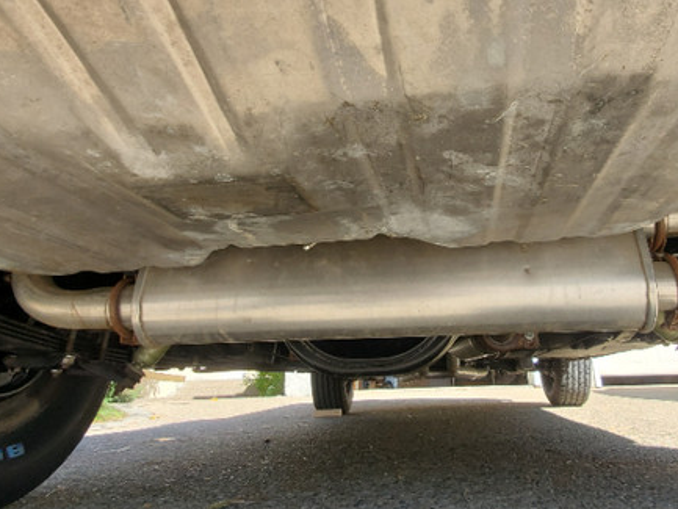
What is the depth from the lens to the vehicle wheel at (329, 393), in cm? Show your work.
Edge pixels: (331, 374), (331, 412)
Actual size parallel to the image plane ≈ 24.9 cm
Apparent size = 412 - 374 = 38 px
Focal length ≈ 560 px
Depth = focal length × actual size / apparent size = 560 × 24.9 / 38 = 366.9 cm
